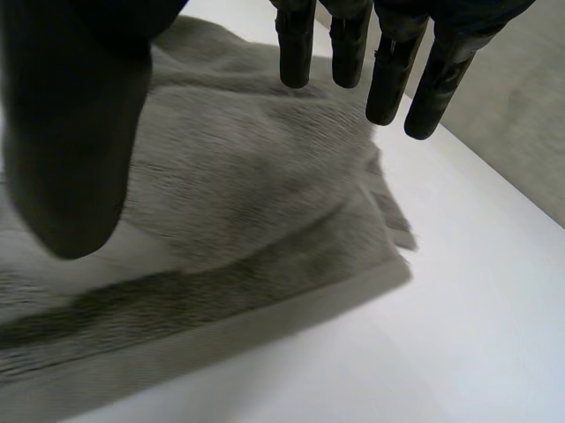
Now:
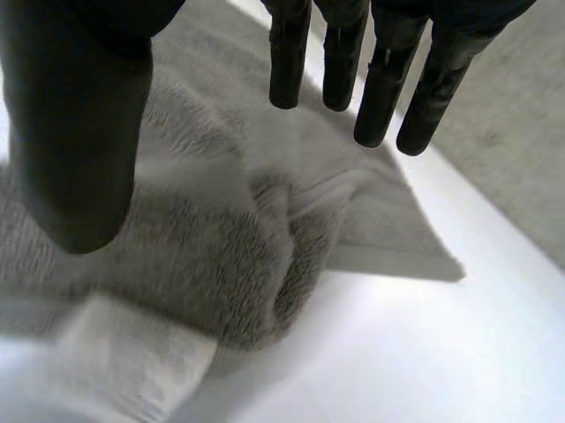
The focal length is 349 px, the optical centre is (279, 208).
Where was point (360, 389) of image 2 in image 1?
out of view
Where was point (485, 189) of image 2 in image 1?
out of view
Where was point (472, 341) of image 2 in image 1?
out of view
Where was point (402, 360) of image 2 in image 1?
out of view
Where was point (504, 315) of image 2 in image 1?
out of view
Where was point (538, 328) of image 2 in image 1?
out of view
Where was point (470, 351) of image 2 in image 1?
out of view
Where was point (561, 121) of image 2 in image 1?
out of view
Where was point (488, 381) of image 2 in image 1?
out of view
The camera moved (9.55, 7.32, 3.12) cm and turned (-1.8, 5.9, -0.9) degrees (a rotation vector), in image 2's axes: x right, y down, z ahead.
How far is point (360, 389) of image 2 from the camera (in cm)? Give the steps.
In image 1: out of view, so can't triangulate
Depth ≈ 18.1 cm
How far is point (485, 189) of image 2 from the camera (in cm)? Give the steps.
In image 1: out of view, so can't triangulate
Depth ≈ 58.1 cm
